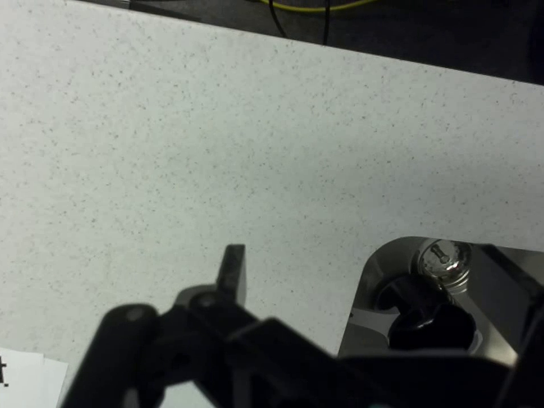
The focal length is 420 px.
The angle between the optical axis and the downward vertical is 23°.
